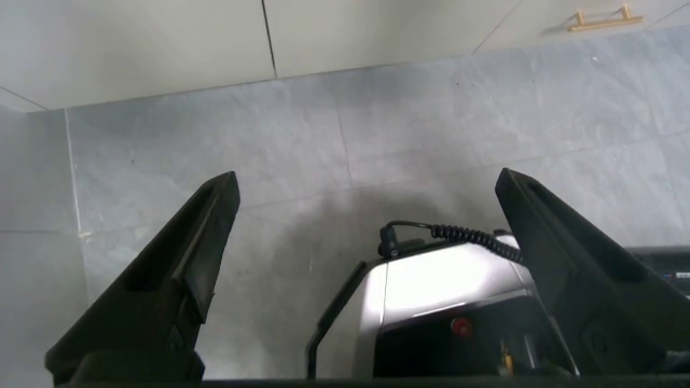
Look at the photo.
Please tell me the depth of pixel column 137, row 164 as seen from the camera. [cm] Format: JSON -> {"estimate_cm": 69.5}
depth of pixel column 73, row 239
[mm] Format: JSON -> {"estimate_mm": 645}
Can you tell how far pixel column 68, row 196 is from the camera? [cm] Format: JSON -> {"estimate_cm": 63.9}
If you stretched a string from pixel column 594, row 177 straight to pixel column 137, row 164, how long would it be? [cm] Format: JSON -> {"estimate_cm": 102.8}
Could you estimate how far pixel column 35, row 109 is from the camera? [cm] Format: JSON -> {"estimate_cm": 55.6}
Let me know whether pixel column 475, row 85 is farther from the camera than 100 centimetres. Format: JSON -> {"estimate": false}
